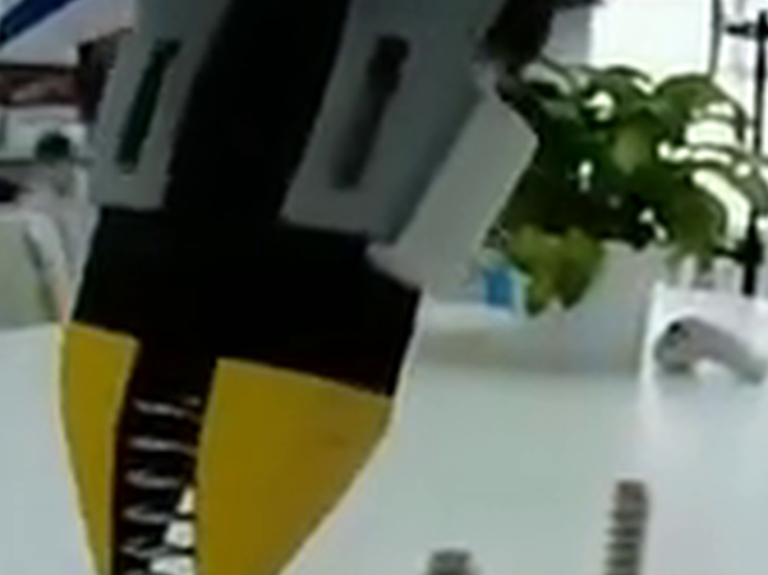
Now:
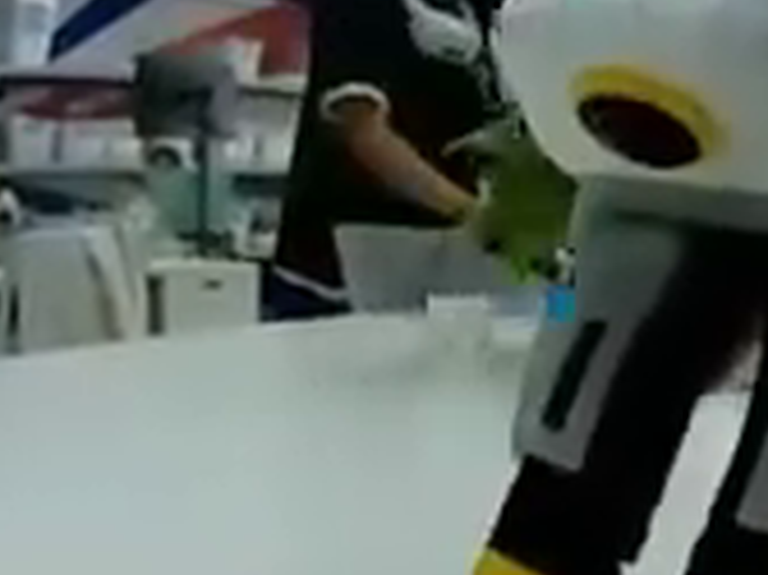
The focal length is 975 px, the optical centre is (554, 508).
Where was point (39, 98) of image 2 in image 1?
out of view
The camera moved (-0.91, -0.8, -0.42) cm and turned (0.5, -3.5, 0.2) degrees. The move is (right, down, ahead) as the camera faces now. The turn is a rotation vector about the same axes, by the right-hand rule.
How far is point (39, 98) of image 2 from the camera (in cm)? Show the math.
Same point in image 1: out of view, so can't triangulate
Depth by eye ≈ 392.0 cm
